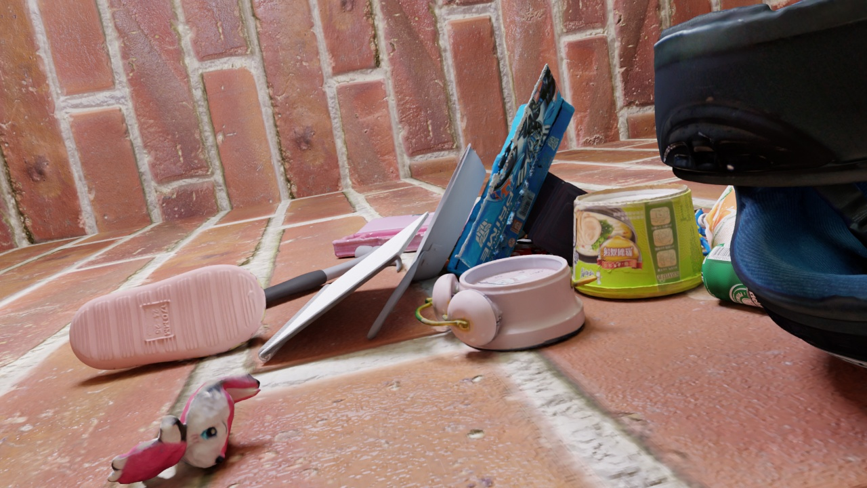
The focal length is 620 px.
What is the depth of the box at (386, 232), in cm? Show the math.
Opposite edges: (333, 240), (425, 231)
Real span ~ 16.5 cm
Apparent span = sqrt((425 - 333)**2 + (240 - 231)**2) = 92 px
Distance from the camera = focal length * real span / apparent span = 620 * 16.5 / 92 = 111.2 cm
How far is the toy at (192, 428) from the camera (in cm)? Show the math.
Opposite edges: (120, 483), (251, 375)
Real span ~ 11.5 cm
Apparent span = sqrt((251 - 120)**2 + (483 - 375)**2) = 170 px
Distance from the camera = focal length * real span / apparent span = 620 * 11.5 / 170 = 41.9 cm
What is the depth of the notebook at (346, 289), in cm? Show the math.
Opposite edges: (258, 351), (413, 237)
Real span ~ 21.7 cm
Apparent span = sqrt((413 - 258)**2 + (351 - 237)**2) = 192 px
Distance from the camera = focal length * real span / apparent span = 620 * 21.7 / 192 = 70.1 cm
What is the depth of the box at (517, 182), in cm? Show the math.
Opposite edges: (549, 69), (454, 274)
Real span ~ 27.0 cm
Apparent span = sqrt((549 - 454)**2 + (274 - 69)**2) = 226 px
Distance from the camera = focal length * real span / apparent span = 620 * 27.0 / 226 = 74.1 cm
